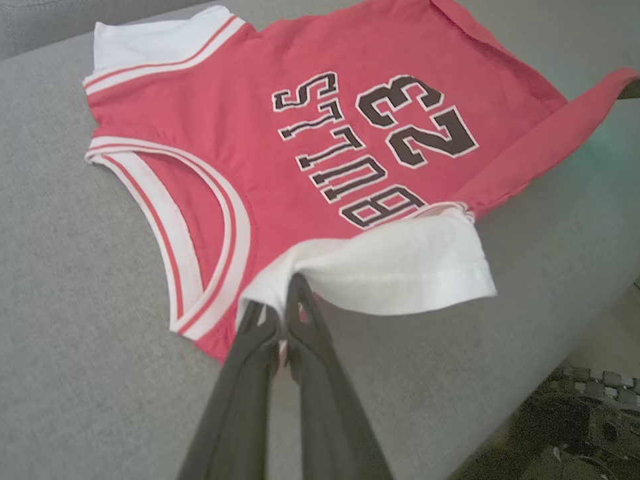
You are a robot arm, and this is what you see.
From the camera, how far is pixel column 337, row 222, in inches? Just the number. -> 9.6
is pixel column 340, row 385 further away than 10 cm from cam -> no
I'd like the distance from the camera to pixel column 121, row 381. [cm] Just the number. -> 17.1
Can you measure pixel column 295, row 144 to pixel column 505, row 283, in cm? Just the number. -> 19.8
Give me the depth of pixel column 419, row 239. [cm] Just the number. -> 13.2
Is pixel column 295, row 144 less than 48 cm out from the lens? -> yes
